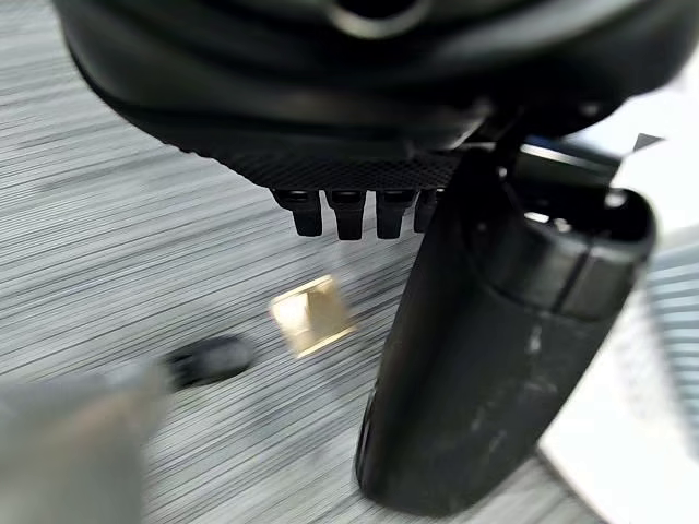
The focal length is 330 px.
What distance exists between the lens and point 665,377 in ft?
1.044

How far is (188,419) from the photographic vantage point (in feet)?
1.778

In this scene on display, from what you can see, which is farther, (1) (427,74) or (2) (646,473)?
(2) (646,473)

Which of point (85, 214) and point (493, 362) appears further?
point (85, 214)

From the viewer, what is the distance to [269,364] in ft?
1.923

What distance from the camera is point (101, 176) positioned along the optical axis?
55.5 cm

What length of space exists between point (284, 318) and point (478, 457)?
1.865 feet

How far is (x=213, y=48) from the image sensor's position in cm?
4.4

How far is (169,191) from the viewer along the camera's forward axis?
1.905 ft

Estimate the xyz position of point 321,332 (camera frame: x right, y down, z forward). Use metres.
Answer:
(-0.082, 0.103, 0.618)

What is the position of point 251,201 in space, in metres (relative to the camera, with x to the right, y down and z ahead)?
(-0.212, -0.141, 0.618)

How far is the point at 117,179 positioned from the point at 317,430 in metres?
0.552

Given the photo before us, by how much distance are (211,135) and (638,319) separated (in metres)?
0.397

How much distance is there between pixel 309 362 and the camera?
605 mm

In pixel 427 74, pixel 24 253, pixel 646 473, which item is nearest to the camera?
pixel 427 74

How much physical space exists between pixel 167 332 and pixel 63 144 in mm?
355

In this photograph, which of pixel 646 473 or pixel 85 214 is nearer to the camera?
pixel 646 473

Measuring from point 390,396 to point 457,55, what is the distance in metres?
0.056

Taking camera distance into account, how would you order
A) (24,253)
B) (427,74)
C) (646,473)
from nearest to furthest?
(427,74), (646,473), (24,253)

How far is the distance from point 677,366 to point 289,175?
0.410 m

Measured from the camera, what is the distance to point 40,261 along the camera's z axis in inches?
20.38

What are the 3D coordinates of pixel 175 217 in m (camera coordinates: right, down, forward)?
(-0.331, -0.103, 0.577)

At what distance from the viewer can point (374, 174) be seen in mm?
78
